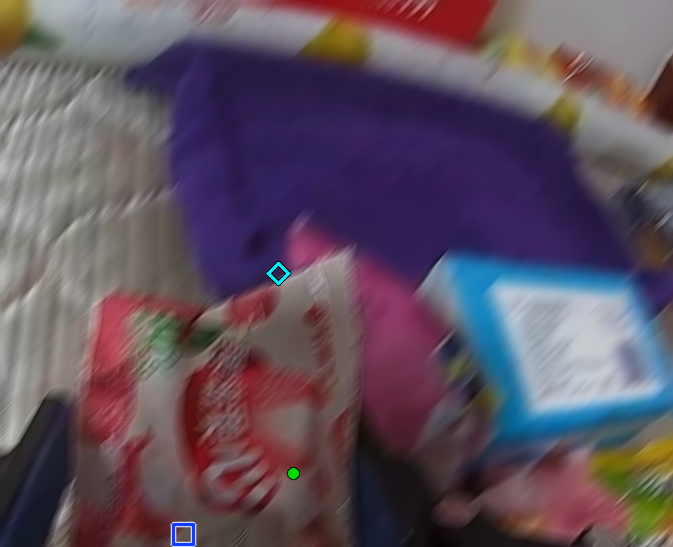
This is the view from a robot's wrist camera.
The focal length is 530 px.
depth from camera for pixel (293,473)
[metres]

0.103

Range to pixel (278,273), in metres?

0.223

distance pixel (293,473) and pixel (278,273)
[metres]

0.128

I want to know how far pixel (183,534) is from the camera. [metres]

0.100

